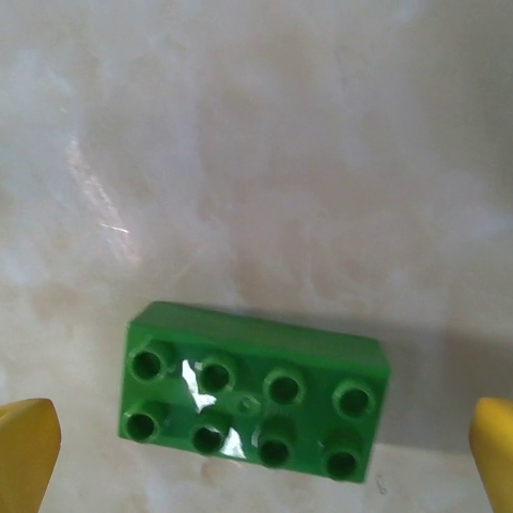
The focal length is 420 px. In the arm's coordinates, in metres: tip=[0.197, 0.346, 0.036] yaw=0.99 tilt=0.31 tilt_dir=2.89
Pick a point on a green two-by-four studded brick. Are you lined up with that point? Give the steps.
Green two-by-four studded brick: pixel (253, 406)
Going straight down, the gripper lands at: (268, 406)
Gap right in the image ≈ -0.004 m
Gap up in the image ≈ -0.001 m
Image right, in the arm's axes = (cos(yaw), sin(yaw)) = (cos(0.99), sin(0.99)) = (0.549, 0.836)
Image up, in the arm's axes = (-sin(yaw), cos(yaw)) = (-0.836, 0.549)
Move = gap right * image right + gap up * image up = -0.004 * (0.549, 0.836) + (-0.001) * (-0.836, 0.549) = (-0.001, -0.004) m
Target = tip + move = (0.197, 0.346) + (-0.001, -0.004) = (0.196, 0.342) m
Distance to move = sqrt((-0.001)^2 + (-0.004)^2) = 0.004 m
Lined up (within 0.02 m)? 0.004 < 0.02, so yes
